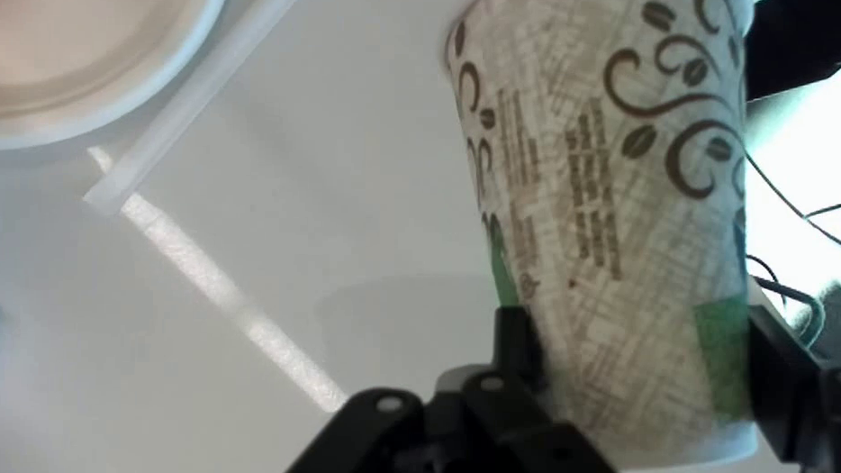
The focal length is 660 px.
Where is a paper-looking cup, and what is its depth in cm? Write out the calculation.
Pixel: (600, 215)
Edges: (478, 208), (744, 206)
Size in pixels = √((744 - 478)² + (208 - 206)²) = 266 px
Real size ≈ 6.4 cm
Depth = focal length × real size / size in pixels = 660 × 6.4 / 266 = 15.9 cm
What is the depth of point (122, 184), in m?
0.323
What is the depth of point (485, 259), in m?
0.364
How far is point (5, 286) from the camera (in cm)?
31.6
